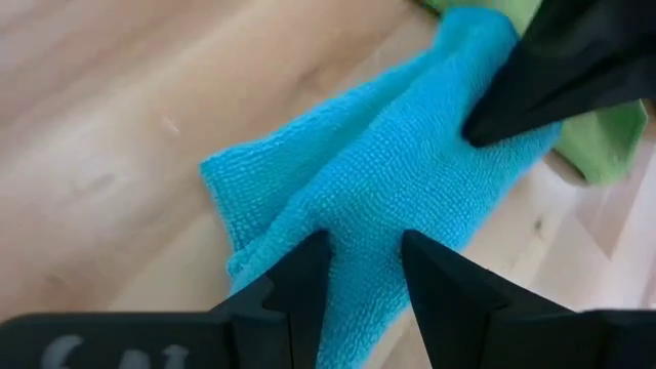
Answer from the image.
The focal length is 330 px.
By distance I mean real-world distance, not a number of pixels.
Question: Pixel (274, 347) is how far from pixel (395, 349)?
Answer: 96 mm.

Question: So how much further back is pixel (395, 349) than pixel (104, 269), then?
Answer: 33 mm.

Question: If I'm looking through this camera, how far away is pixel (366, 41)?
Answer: 142 mm.

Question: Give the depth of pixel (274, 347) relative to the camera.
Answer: 48 mm.

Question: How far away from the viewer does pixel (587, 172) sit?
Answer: 187 mm.

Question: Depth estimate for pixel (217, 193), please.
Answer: 108 mm.

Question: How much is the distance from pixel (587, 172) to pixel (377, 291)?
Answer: 158 mm.

